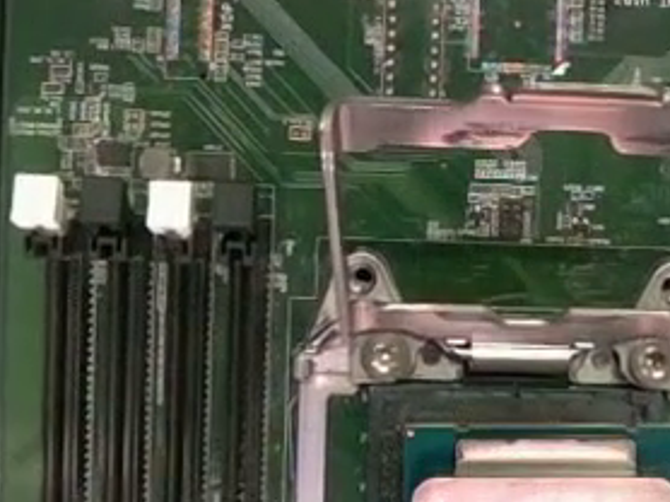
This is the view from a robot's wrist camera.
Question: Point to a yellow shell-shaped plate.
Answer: Can't see any yellow shell-shaped plate.

